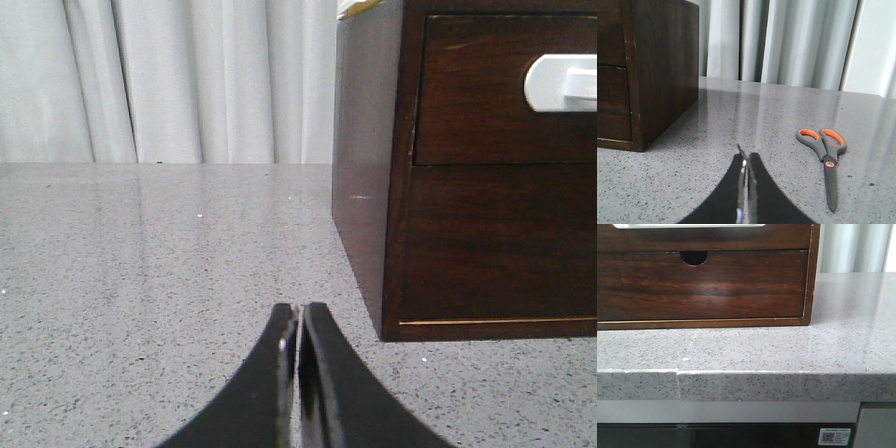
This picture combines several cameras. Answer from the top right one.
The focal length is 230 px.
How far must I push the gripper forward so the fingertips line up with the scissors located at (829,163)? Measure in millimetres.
162

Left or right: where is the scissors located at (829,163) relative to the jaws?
right

